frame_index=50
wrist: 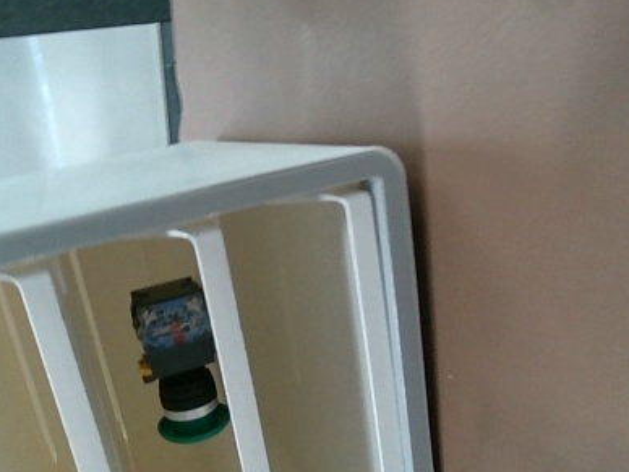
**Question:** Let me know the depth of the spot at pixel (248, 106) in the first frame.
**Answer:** 47.5 cm.

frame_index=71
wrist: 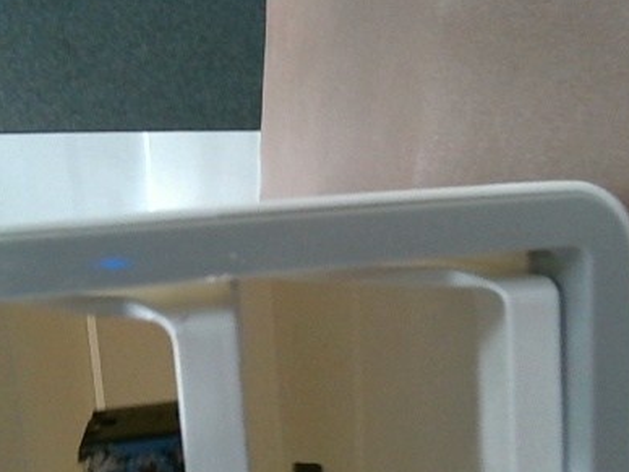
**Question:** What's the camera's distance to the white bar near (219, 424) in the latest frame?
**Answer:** 11.4 cm.

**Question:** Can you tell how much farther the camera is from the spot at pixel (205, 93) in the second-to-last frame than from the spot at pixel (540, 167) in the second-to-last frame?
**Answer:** 37.7 cm.

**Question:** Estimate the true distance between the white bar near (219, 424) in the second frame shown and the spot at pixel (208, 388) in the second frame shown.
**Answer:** 0.7 cm.

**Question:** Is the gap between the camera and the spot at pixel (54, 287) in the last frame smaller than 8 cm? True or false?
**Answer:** False.

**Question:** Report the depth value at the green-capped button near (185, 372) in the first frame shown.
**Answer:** 30.8 cm.

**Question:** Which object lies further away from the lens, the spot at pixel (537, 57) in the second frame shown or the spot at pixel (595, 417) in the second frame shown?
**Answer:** The spot at pixel (537, 57) in the second frame shown.

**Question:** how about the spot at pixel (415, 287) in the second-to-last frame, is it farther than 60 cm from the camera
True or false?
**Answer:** False.

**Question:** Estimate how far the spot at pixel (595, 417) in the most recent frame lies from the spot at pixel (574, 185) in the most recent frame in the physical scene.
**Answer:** 4.7 cm.

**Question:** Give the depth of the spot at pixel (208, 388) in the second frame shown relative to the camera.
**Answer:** 11.4 cm.

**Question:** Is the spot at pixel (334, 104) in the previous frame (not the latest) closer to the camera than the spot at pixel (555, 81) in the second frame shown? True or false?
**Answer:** False.

